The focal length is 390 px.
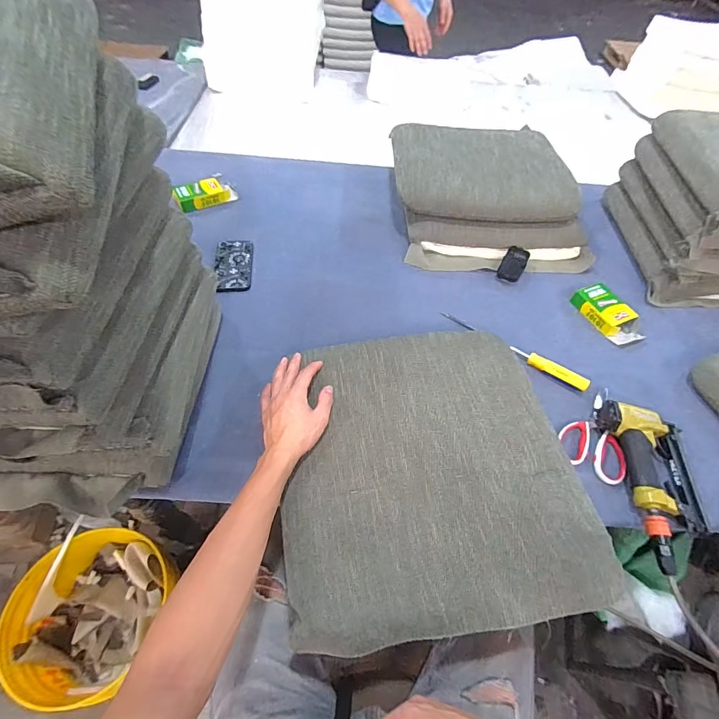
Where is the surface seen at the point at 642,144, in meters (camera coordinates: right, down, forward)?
(0.717, -0.544, 0.990)

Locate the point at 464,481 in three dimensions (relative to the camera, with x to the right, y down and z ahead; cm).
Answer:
(14.8, 17.3, 55.3)

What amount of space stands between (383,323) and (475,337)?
0.194m

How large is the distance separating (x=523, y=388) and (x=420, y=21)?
1923 millimetres

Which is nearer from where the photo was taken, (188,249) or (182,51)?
(188,249)

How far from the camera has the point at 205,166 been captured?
42.98 inches

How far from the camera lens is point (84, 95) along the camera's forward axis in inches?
13.03

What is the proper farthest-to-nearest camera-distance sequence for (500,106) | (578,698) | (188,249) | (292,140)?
(500,106) → (292,140) → (578,698) → (188,249)

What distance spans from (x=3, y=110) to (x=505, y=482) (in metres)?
0.645

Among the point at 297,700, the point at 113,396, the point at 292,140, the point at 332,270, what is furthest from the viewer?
the point at 292,140

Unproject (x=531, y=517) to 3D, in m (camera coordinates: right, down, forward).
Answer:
(0.236, 0.217, 0.535)

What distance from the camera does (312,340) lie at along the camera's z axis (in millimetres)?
766

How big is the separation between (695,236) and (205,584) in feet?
3.418

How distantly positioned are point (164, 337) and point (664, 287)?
3.341 feet

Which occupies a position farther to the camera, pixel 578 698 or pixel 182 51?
pixel 182 51

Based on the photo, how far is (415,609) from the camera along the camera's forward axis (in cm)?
46.3

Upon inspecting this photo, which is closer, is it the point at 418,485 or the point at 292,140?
the point at 418,485

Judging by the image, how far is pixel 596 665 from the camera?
108.7 centimetres

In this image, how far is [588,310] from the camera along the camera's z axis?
83.6cm

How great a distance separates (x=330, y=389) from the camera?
61.3 cm

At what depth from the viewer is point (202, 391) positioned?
67.1cm

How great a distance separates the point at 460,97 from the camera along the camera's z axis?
6.031 ft

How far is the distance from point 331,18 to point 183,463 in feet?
7.397
